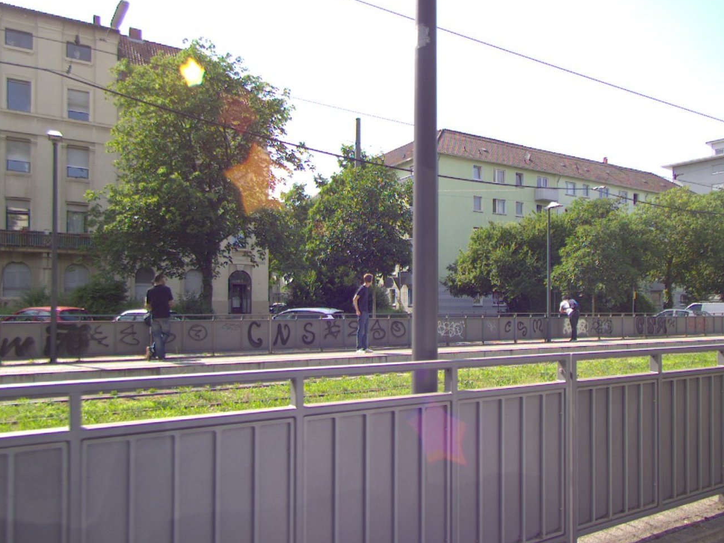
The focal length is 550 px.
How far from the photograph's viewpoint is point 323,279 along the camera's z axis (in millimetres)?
30186

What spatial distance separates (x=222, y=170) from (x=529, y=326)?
13.3 metres

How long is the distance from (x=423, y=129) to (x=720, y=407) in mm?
2533

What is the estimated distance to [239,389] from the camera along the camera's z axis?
9475mm

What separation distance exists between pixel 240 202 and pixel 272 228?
1757 millimetres

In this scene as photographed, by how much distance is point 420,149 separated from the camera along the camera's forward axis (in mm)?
2389

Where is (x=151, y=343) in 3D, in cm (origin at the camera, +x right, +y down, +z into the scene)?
(-438, 144, 1153)

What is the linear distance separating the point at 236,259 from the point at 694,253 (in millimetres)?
35282

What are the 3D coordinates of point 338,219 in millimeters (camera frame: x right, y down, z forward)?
(-1083, -2319, 25790)

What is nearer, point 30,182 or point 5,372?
point 5,372

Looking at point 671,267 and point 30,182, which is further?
point 671,267

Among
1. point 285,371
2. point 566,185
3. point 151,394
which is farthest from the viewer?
point 566,185

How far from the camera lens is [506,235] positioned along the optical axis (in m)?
38.5

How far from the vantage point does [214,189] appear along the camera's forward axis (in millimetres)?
22937

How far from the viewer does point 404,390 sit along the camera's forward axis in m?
9.27

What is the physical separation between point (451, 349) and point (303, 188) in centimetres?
5047

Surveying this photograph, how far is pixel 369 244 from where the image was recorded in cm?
2514

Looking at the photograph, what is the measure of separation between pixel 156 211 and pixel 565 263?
75.9ft

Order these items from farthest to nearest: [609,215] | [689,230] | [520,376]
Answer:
[689,230] > [609,215] > [520,376]

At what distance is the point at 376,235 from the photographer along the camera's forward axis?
24.2m

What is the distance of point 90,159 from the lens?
3498 cm

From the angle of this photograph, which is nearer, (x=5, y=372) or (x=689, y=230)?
(x=5, y=372)

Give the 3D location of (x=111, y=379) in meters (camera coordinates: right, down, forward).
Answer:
(-4.46, 1.85, 9.84)
